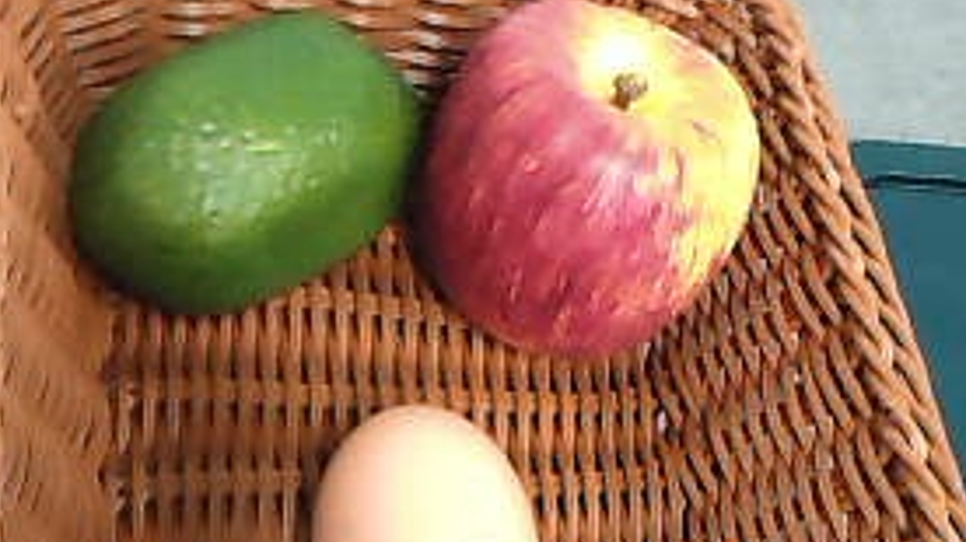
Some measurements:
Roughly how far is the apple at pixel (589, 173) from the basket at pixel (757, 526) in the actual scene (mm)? About 88 mm.
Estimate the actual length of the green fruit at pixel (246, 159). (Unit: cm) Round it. About 7 cm.
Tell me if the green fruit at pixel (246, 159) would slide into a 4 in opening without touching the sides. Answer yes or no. Yes.
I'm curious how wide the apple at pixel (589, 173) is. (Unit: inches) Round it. About 3 in.
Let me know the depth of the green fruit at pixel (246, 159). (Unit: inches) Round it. About 12 in.
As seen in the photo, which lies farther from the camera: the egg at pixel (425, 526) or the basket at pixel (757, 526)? The basket.
